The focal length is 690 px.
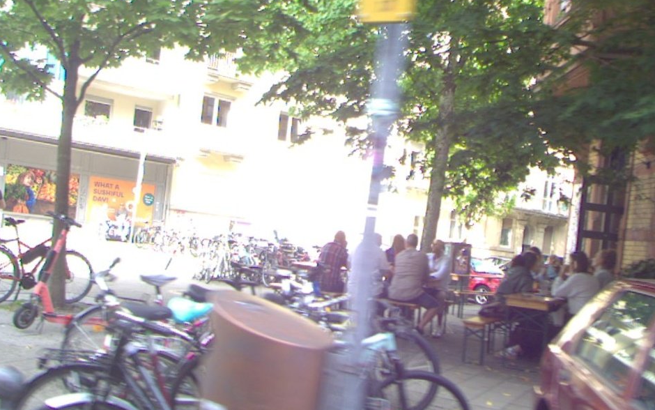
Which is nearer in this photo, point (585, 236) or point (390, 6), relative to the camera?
point (390, 6)

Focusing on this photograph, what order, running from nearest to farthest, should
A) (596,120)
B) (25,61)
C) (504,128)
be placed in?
(504,128) < (596,120) < (25,61)

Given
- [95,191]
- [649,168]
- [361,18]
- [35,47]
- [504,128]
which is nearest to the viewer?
[361,18]

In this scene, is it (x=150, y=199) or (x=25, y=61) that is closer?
(x=25, y=61)

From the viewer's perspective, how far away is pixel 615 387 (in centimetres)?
305

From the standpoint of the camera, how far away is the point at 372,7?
175 centimetres

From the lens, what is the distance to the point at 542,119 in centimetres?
605

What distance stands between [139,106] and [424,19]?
30.4 m

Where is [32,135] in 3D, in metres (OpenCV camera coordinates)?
(-10.65, -2.38, 25.15)

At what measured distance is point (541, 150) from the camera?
215 inches

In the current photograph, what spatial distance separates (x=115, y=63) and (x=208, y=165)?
22.5m

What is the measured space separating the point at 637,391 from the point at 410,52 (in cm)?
262

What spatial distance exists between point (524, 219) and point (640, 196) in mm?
32769

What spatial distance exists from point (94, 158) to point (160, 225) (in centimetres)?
423

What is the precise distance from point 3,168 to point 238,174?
994cm

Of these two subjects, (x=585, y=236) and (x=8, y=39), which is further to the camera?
(x=585, y=236)

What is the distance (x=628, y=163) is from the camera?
33.8ft

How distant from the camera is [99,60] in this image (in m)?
8.28

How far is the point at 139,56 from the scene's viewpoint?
8.59 metres

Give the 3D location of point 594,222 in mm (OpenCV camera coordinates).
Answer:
(4727, 298, 12145)

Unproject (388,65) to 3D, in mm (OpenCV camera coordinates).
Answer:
(136, -297, 1551)

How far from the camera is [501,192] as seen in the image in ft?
35.2

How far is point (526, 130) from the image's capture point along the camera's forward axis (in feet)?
19.0
